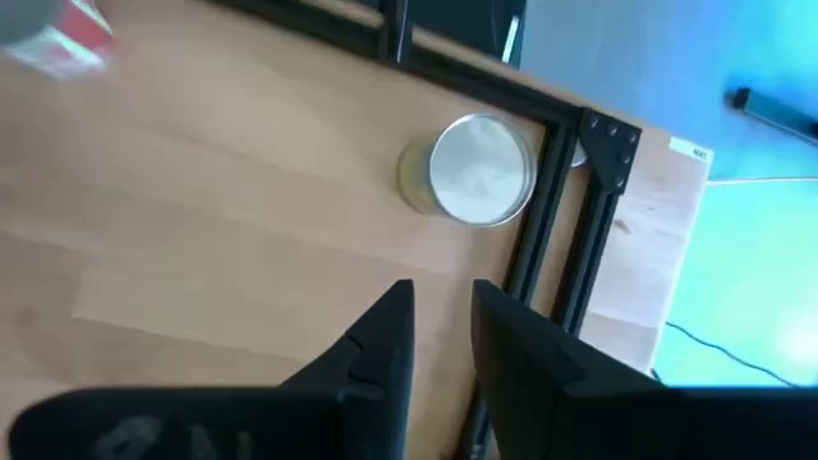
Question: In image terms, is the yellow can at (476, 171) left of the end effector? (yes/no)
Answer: No

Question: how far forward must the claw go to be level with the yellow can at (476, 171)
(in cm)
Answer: Around 13.8 cm

